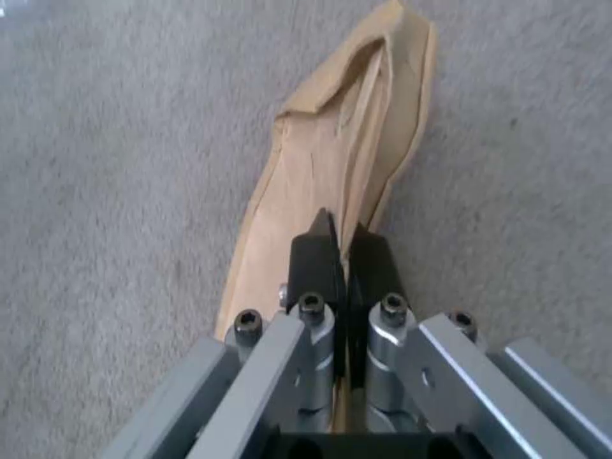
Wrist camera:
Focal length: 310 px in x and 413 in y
Question: Can you tell if point (230, 85) is more than 12 cm away from the camera? Yes or no?
Answer: Yes.

Question: Please report the distance between the lens and the tan paper @ (332, 165). I need it in cm. Answer in a sentence.
Answer: The camera sees the tan paper @ (332, 165) at a depth of 14.8 cm.

Question: What is the depth value of point (80, 399)? I need it in cm. Answer in a sentence.
Answer: The camera depth at point (80, 399) is 21.0 cm.

